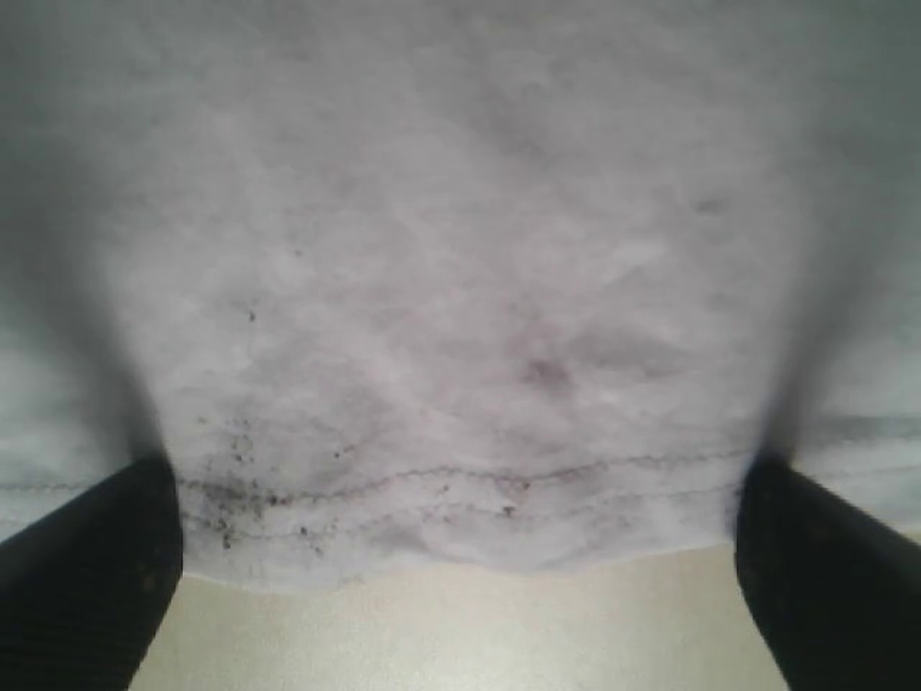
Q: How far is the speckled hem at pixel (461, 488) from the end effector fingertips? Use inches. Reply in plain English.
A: Right now, the speckled hem at pixel (461, 488) is 0.2 in from the gripper tips.
